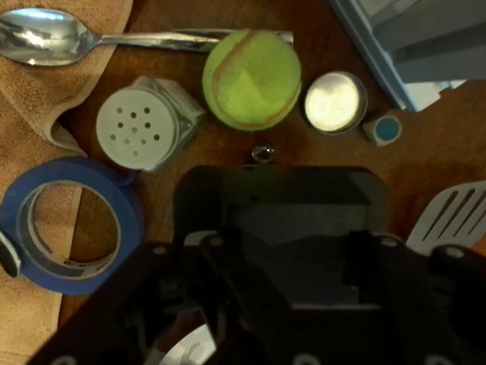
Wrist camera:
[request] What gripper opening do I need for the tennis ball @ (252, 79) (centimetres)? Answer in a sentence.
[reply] Measured across, the tennis ball @ (252, 79) comes to 5.9 cm.
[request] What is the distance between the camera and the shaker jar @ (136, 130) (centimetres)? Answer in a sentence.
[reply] The shaker jar @ (136, 130) has a depth from the camera of 18.5 cm.
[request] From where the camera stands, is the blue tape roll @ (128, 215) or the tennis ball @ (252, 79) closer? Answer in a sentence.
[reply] Between the blue tape roll @ (128, 215) and the tennis ball @ (252, 79), the one closer to the camera is the tennis ball.
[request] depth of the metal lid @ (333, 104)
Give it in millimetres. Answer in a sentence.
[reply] The metal lid @ (333, 104) sits 272 mm from the camera.
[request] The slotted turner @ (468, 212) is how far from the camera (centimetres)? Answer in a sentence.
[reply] The distance from the camera to the slotted turner @ (468, 212) is 25.7 cm.
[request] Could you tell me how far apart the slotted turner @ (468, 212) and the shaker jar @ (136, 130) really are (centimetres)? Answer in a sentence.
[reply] A straight line from the slotted turner @ (468, 212) to the shaker jar @ (136, 130) would be 23.1 cm long.
